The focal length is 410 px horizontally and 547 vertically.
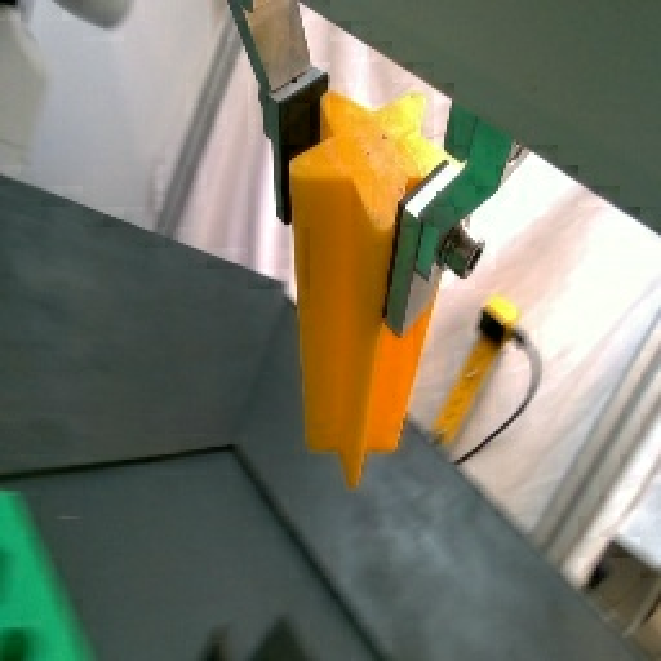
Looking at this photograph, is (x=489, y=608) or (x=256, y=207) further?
(x=256, y=207)

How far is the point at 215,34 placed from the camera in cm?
99.7

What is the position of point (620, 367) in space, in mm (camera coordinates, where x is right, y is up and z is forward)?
(402, -35, 539)

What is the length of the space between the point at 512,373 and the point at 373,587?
0.325 metres

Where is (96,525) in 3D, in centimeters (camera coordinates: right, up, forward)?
(-20.8, -13.3, 36.9)

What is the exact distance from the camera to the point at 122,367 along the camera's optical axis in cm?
44.5

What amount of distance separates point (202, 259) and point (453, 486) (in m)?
0.410

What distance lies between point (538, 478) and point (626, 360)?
168 mm

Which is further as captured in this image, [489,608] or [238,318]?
[238,318]

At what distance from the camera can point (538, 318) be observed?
23.53 inches

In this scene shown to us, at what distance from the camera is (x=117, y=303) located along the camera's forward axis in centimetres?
45.0

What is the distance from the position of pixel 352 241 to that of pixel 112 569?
1.097 feet

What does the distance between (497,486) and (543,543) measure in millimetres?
88

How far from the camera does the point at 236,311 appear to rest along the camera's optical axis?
0.606 m

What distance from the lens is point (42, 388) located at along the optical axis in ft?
1.235

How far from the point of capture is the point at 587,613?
45.2 cm

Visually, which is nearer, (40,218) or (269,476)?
(40,218)

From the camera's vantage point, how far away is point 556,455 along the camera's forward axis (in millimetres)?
571

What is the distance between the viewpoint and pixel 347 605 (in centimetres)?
46.4

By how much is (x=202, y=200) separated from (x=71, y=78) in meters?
0.316

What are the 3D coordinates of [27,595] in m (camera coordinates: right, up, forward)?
(-0.181, -0.120, 0.245)

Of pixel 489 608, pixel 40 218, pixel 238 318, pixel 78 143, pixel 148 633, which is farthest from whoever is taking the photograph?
pixel 78 143

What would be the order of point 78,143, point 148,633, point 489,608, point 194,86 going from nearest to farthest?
point 148,633
point 489,608
point 78,143
point 194,86
